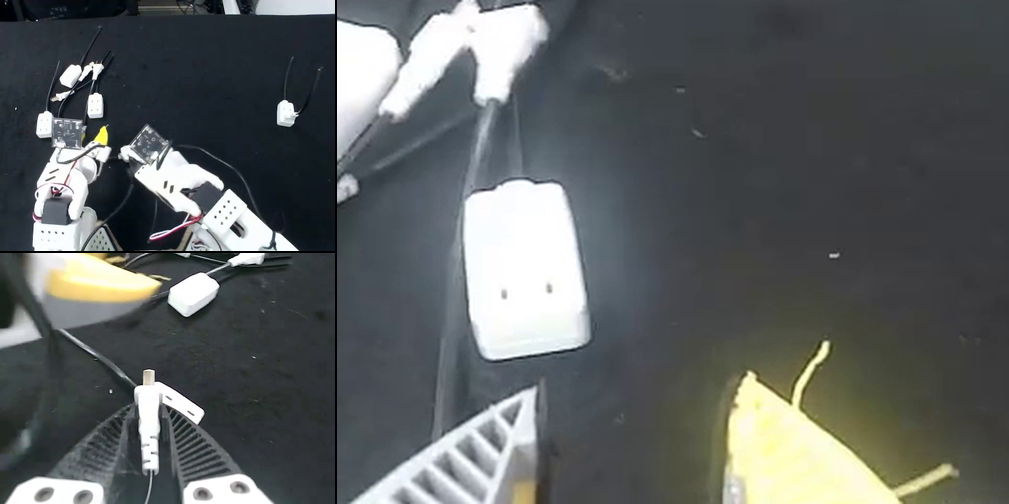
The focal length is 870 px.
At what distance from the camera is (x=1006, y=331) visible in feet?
0.862

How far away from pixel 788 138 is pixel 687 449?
0.412 ft

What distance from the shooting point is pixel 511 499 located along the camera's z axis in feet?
0.328

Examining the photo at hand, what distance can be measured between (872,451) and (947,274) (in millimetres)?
69

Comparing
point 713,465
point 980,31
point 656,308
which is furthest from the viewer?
point 980,31

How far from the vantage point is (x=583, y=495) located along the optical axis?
21.9cm

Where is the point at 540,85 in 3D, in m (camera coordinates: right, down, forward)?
(-0.048, -0.061, 0.314)

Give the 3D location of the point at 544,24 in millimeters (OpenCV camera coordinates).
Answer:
(-48, -86, 325)

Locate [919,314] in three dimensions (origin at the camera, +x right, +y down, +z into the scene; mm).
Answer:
(74, 19, 265)

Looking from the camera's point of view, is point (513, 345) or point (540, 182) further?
point (540, 182)

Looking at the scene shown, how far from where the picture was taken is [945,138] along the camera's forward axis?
31.1 cm

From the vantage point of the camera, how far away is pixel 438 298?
251 millimetres

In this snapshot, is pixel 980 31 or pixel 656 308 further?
pixel 980 31

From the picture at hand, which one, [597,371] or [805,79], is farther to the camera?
[805,79]

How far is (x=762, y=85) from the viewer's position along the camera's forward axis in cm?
32.2

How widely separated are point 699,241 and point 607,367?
0.184ft

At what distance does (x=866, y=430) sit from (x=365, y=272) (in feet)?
0.496

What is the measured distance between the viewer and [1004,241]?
0.284 metres

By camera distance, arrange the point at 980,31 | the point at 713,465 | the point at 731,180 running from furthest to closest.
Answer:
the point at 980,31, the point at 731,180, the point at 713,465

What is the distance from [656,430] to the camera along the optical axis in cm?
23.1

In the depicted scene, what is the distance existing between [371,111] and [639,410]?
0.135 meters

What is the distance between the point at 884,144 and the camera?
30.8cm
